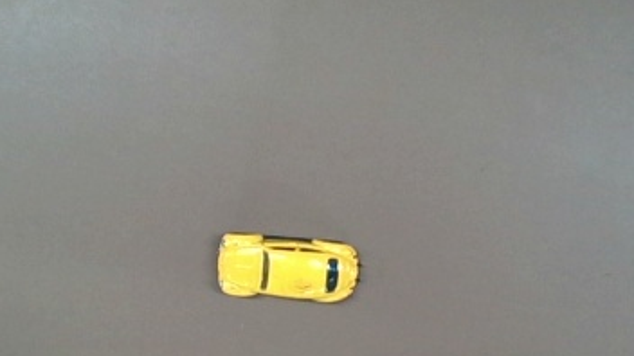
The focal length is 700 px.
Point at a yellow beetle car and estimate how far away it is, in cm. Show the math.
Position in the image: (314, 270)
Edge pixels: (218, 263), (358, 272)
Span in pixels = √((358 - 218)² + (272 - 263)²) = 140 px
Physical span ≈ 10.5 cm
Depth = focal length × physical span / span in pixels = 700 × 10.5 / 140 = 52.5 cm
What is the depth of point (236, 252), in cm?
51.6
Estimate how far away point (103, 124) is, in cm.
53.2
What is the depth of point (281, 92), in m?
0.52
